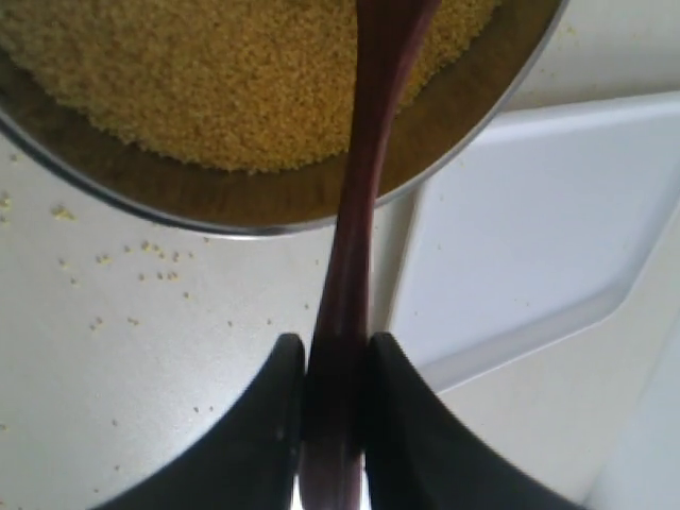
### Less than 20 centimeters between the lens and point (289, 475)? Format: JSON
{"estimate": true}

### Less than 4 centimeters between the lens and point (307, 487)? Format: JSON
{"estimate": false}

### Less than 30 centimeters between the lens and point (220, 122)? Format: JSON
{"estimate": true}

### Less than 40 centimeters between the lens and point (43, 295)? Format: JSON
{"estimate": true}

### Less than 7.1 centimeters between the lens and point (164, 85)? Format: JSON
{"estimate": false}

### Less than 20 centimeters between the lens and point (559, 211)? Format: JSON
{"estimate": false}

